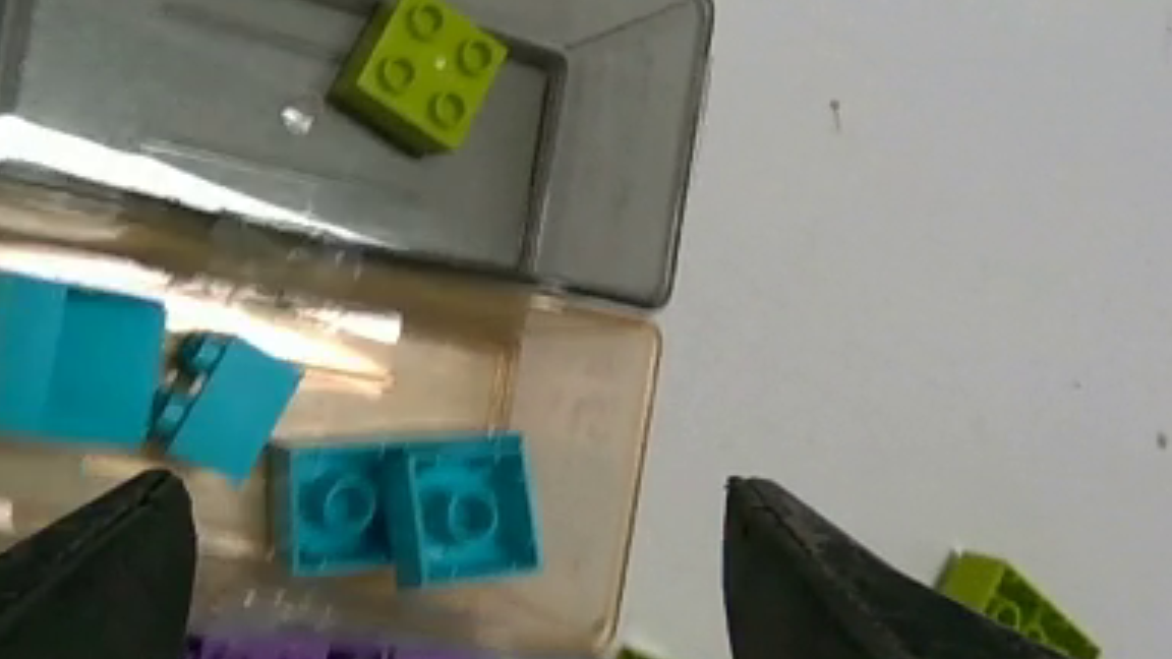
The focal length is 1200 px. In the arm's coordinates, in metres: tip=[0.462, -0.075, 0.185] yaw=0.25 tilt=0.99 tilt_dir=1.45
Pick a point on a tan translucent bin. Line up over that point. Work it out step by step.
Tan translucent bin: pixel (407, 349)
Where the gripper would land: (187, 446)
Error right in the picture ~ 0.068 m
Error up in the picture ~ 0.024 m
Picture right, in the arm's axes = (cos(yaw), sin(yaw)) = (cos(0.25), sin(0.25)) = (0.969, 0.247)
Picture up, in the arm's axes = (-sin(yaw), cos(yaw)) = (-0.247, 0.969)
Move = error right * picture right + error up * picture up = 0.068 * (0.969, 0.247) + 0.024 * (-0.247, 0.969) = (0.060, 0.040) m
New position = tip + move = (0.462, -0.075) + (0.060, 0.040) = (0.522, -0.035) m
Distance to move = sqrt(0.060**2 + 0.040**2) = 0.072 m
Lined up already (within 0.02 m)? 0.072 >= 0.02, so no
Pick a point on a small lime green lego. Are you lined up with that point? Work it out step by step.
Small lime green lego: pixel (419, 68)
Where the gripper would land: (187, 446)
Error right in the picture ~ 0.059 m
Error up in the picture ~ 0.093 m
Picture right, in the arm's axes = (cos(yaw), sin(yaw)) = (cos(0.25), sin(0.25)) = (0.969, 0.247)
Picture up, in the arm's axes = (-sin(yaw), cos(yaw)) = (-0.247, 0.969)
Move = error right * picture right + error up * picture up = 0.059 * (0.969, 0.247) + 0.093 * (-0.247, 0.969) = (0.034, 0.105) m
New position = tip + move = (0.462, -0.075) + (0.034, 0.105) = (0.496, 0.030) m
Distance to move = sqrt(0.034**2 + 0.105**2) = 0.110 m
Lined up (within 0.02 m)? 0.110 >= 0.02, so no
